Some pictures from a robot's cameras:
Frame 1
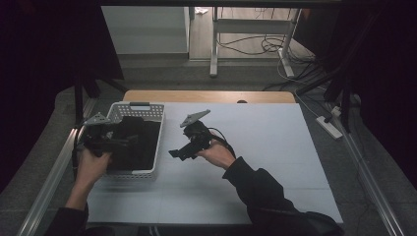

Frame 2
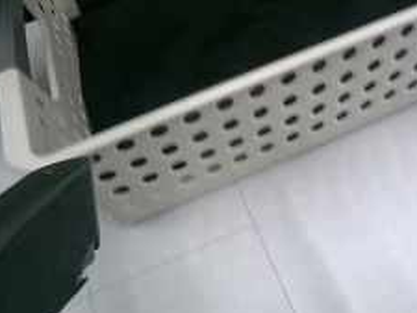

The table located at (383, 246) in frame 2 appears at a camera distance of 7.6 inches.
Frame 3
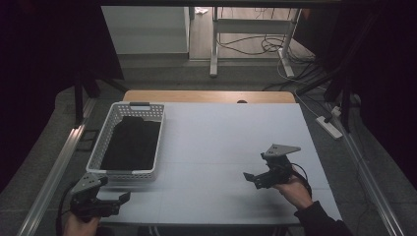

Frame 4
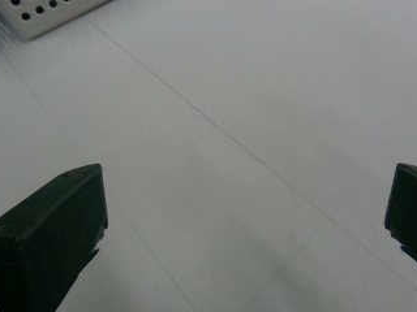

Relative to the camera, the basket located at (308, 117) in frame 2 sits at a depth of 7.8 inches.
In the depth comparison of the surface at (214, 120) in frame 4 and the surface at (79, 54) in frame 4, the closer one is the surface at (214, 120) in frame 4.
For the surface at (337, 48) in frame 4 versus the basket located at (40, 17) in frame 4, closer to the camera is the surface at (337, 48) in frame 4.
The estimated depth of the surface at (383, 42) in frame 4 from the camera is 9.9 inches.
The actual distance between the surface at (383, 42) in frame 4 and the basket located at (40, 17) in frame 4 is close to 13.4 inches.
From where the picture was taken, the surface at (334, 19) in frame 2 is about 9.9 inches away.
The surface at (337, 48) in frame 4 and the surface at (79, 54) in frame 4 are 9.8 inches apart.
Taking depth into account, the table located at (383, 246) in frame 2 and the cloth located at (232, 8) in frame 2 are 7.6 inches apart.
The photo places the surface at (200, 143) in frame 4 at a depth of 8.3 inches.
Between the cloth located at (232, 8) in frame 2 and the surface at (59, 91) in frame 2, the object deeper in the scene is the cloth located at (232, 8) in frame 2.
